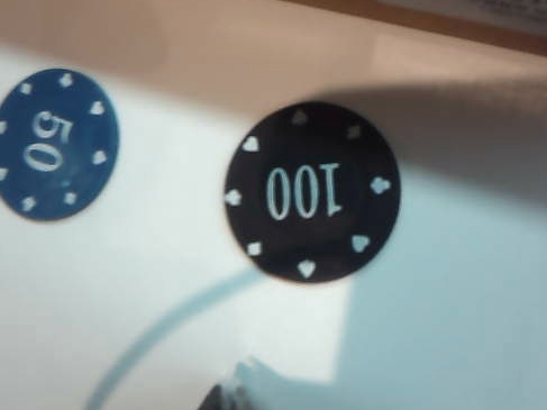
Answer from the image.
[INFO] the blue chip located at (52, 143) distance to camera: 13.0 centimeters
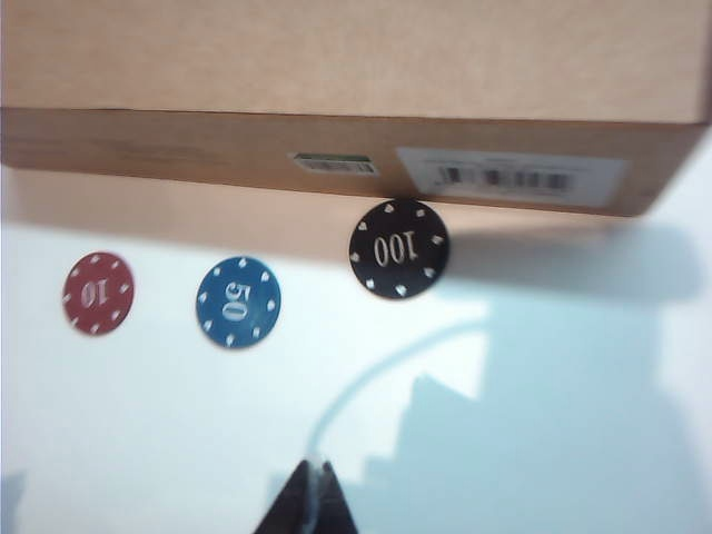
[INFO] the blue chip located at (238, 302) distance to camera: 20.5 centimeters
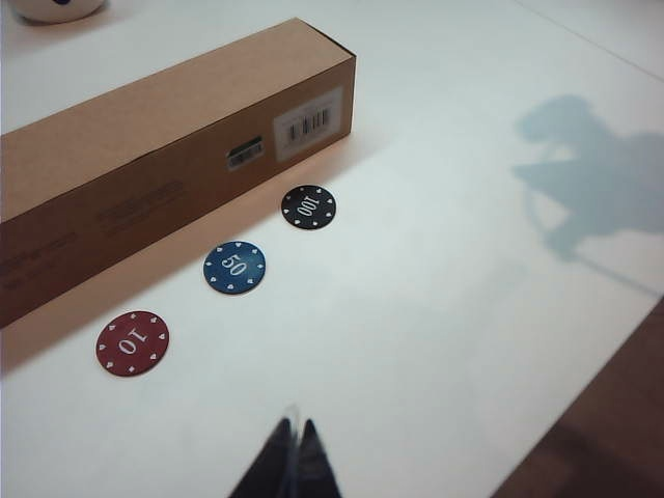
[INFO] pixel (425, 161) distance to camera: 36.5 centimeters
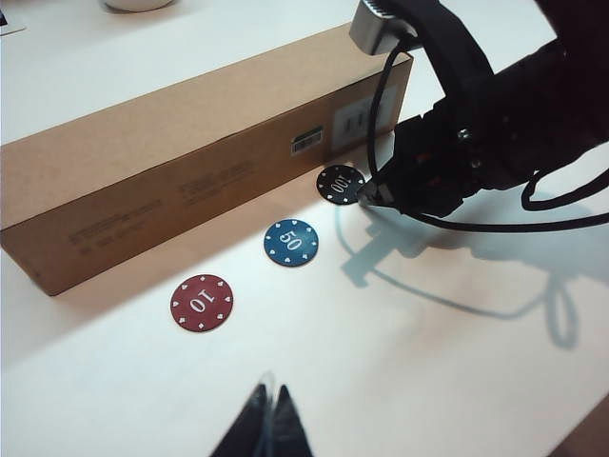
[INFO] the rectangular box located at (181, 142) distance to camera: 26.2 centimeters
